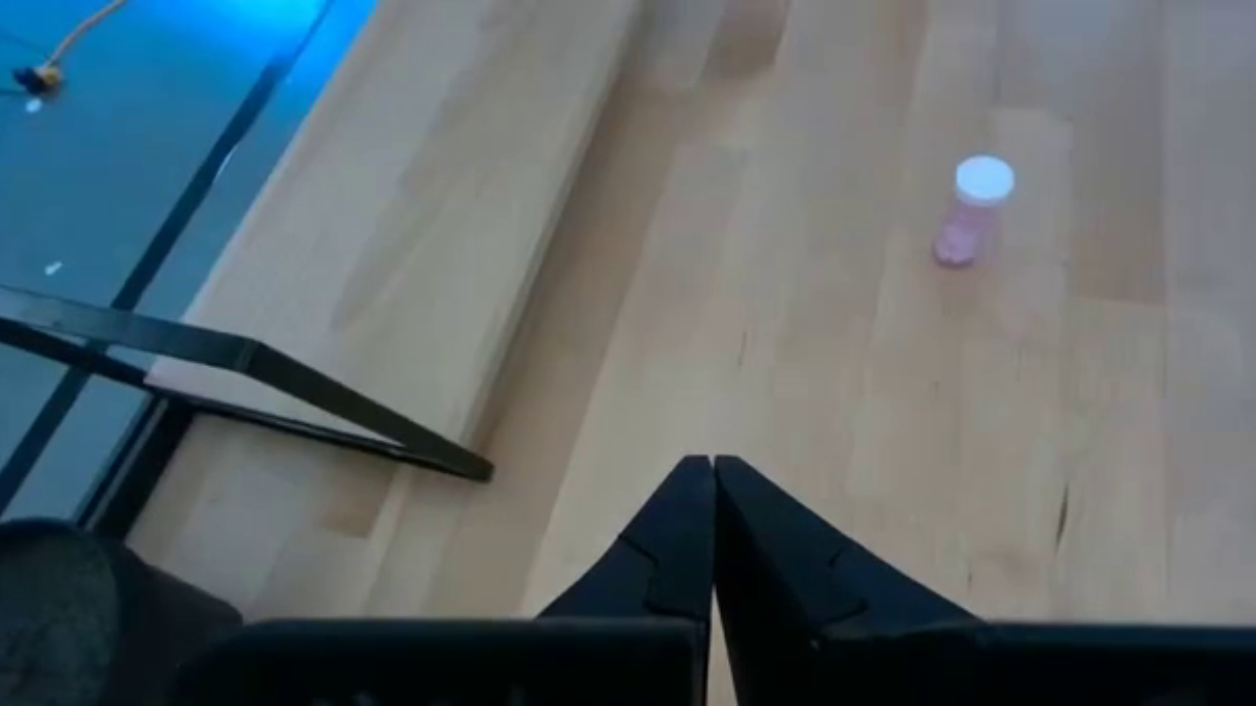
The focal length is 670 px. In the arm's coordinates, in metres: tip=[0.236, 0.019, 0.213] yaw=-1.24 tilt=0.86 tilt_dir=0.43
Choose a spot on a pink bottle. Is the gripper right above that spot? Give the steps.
Pink bottle: pixel (985, 175)
Spot straight below the gripper: (730, 659)
Error right in the image ≈ 0.137 m
Error up in the image ≈ 0.207 m
Image right, in the arm's axes = (cos(yaw), sin(yaw)) = (cos(-1.24), sin(-1.24)) = (0.325, -0.946)
Image up, in the arm's axes = (-sin(yaw), cos(yaw)) = (0.946, 0.325)
Move = error right × image right + error up × image up = 0.137 × (0.325, -0.946) + 0.207 × (0.946, 0.325) = (0.240, -0.062) m
Goal = tip + move = (0.236, 0.019) + (0.240, -0.062) = (0.476, -0.043) m
Distance to move = √(0.240² + (-0.062)²) = 0.248 m
Lined up (within 0.02 m)? 0.248 ≥ 0.02, so no
